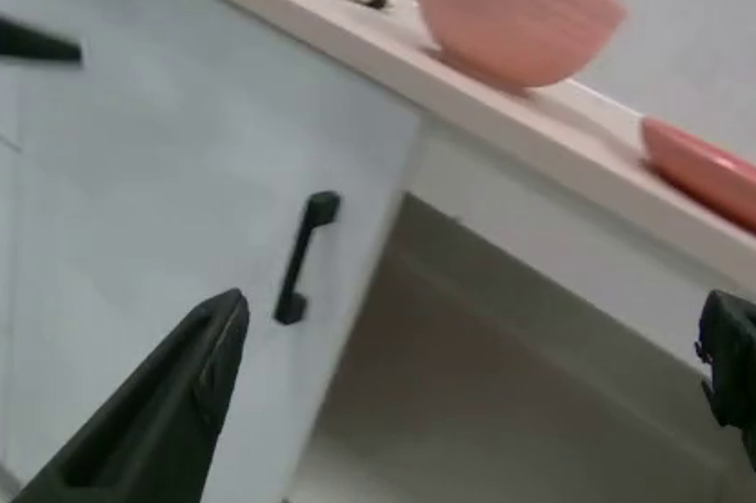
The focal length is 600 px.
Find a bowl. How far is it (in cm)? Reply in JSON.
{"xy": [518, 29], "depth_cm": 33.5}
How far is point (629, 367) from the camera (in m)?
0.79
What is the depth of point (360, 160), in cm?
36.0
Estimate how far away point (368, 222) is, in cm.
37.0
